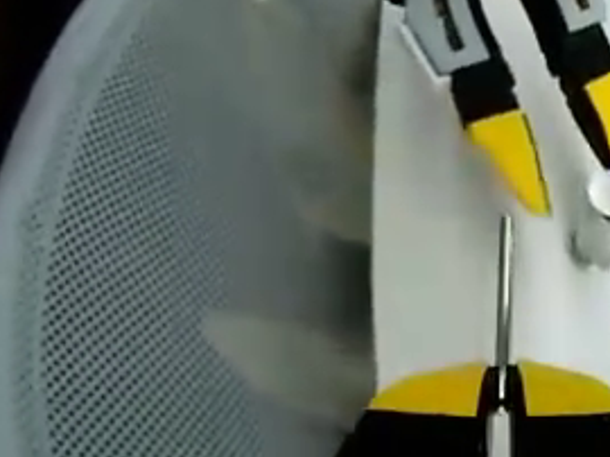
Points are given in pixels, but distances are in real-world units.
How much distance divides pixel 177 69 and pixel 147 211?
0.254 ft

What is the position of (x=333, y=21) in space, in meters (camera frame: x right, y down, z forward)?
(0.014, -0.142, 0.312)

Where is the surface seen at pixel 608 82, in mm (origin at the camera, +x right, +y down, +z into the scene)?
(116, -56, 152)

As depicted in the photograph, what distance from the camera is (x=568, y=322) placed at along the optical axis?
19.4cm

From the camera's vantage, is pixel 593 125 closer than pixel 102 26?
Yes

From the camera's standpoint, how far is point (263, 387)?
22.6 cm

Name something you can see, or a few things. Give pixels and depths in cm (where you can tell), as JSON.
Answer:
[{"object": "thin cotter pin", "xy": [502, 283]}, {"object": "bare upright metal pin", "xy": [597, 216], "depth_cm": 15.3}]

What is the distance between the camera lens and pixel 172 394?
0.638 ft

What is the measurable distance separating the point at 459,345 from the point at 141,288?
14.7 cm

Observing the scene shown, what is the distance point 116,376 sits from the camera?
0.180 m

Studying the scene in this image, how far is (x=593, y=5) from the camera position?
14.8 cm

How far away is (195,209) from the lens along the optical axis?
9.44 inches

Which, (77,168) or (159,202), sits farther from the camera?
(159,202)

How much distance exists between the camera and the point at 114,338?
0.612 feet

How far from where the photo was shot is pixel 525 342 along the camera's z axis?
200 mm

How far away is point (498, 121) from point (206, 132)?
15.4 cm

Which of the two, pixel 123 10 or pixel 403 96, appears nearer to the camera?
pixel 123 10

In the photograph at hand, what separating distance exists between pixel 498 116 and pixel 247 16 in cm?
17.9
